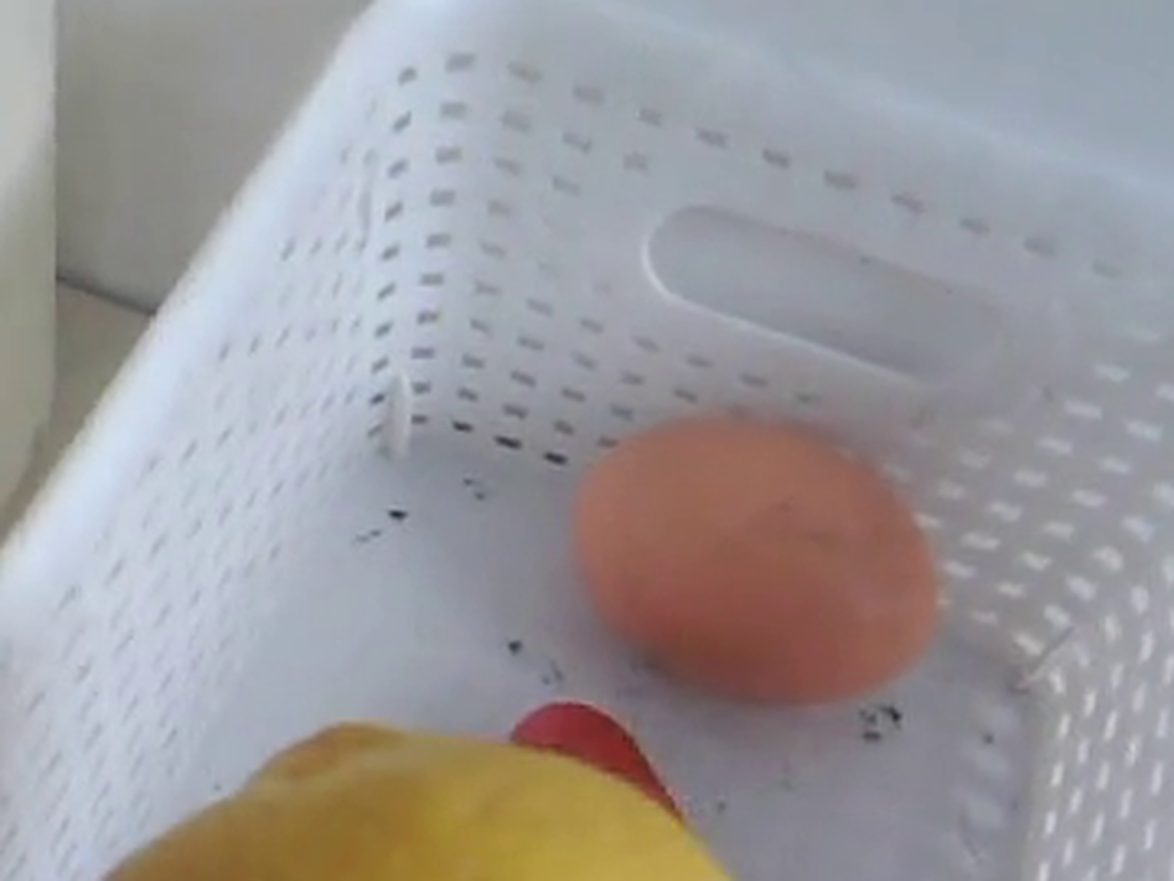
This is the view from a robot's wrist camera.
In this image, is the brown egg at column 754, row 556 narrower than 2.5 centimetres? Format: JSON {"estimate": false}
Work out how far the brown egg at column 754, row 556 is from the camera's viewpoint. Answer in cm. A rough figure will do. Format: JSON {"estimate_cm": 24}
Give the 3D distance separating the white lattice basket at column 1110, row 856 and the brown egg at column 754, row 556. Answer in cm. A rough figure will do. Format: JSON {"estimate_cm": 6}
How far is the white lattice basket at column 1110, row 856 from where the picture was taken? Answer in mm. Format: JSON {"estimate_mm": 226}
